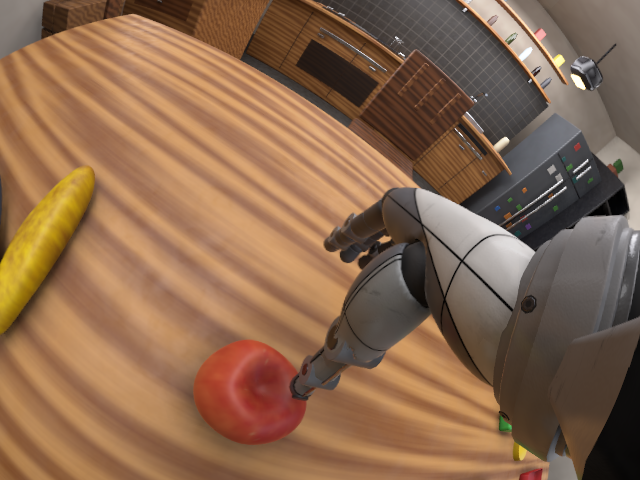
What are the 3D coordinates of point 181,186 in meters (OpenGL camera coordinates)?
(-0.179, 0.069, -0.290)

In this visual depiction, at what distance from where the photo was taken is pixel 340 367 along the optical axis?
11.4 cm

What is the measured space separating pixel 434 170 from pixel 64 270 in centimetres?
317.6

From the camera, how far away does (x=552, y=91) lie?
209.5 cm

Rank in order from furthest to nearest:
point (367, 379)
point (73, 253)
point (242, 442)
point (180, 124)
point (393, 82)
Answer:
point (393, 82)
point (180, 124)
point (367, 379)
point (73, 253)
point (242, 442)

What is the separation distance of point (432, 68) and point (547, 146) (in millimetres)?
2220

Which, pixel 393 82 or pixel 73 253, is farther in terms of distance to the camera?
pixel 393 82

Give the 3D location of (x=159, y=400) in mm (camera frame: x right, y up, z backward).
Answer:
(-146, -146, -166)

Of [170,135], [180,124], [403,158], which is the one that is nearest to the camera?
[170,135]

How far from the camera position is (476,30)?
1797 mm

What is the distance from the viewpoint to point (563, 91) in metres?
1.993

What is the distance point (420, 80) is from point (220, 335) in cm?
155.0

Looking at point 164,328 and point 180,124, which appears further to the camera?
point 180,124

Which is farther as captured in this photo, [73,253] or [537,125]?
[537,125]

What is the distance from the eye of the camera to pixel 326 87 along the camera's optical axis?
2461mm

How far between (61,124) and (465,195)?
3449 millimetres

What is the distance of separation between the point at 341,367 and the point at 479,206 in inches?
132.51

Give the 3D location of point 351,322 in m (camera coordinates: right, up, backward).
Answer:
(0.012, -0.033, -0.096)

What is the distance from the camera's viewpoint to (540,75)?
6.710 feet

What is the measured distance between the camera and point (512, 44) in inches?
77.19

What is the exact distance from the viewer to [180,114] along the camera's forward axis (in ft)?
1.140

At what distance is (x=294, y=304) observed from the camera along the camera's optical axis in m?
0.295

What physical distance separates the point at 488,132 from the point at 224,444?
12.160 feet
